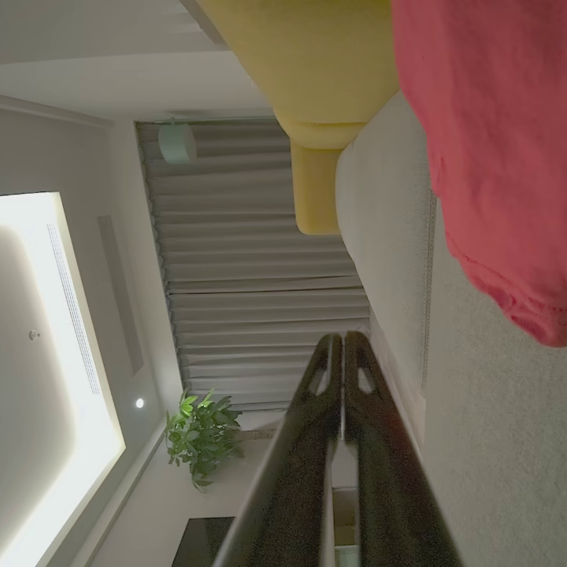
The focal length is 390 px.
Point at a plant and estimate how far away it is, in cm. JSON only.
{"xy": [200, 430], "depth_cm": 340.8}
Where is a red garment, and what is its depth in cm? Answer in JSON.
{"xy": [522, 69], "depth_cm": 15.0}
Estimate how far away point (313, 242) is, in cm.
376.2
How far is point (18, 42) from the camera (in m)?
1.503
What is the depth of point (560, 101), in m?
0.139
